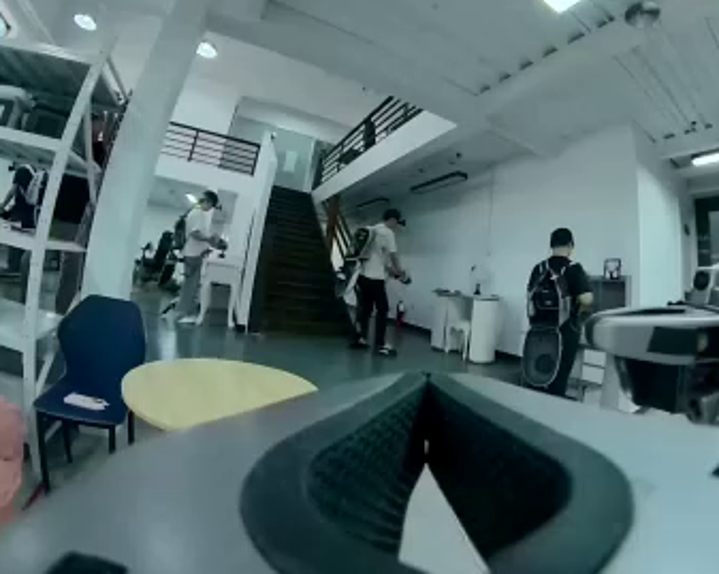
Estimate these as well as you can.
**Give the 3D distance separating the spot at <694, 222> and the spot at <316, 284>.**
~5.73 metres

**Which is the far one, the spot at <237, 333> or the spot at <316, 284>?**
the spot at <316, 284>

**Which object, the spot at <425, 216> or the spot at <694, 222>, has more distance to the camera?**
the spot at <425, 216>

**Measure the spot at <237, 333> to the spot at <679, 229>, straight line.**
~5.42 metres

**Let me know whether the spot at <455, 103> is farther from the camera than 1 metre. (yes/no)**
yes

**Determine whether the spot at <685, 77> or the spot at <679, 229> is closer to the camera.**
the spot at <685, 77>

